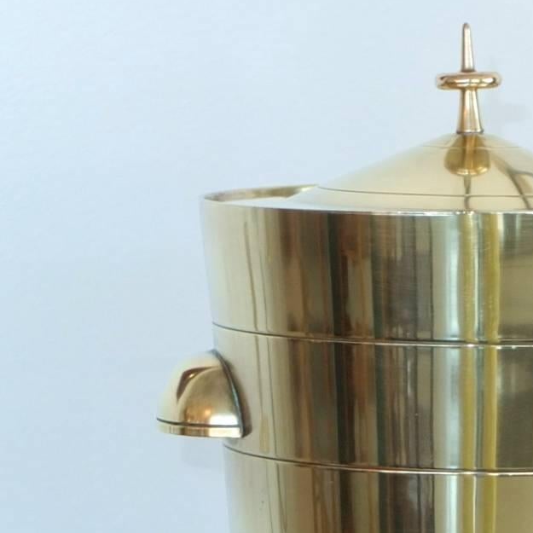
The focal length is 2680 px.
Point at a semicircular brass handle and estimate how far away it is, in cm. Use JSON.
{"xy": [201, 400], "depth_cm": 97.6}
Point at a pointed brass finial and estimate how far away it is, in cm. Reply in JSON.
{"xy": [468, 86], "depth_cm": 99.2}
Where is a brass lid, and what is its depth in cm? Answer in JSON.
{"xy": [464, 170], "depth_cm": 97.0}
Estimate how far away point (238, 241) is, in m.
0.963
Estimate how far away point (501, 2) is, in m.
1.263
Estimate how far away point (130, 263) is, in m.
1.260
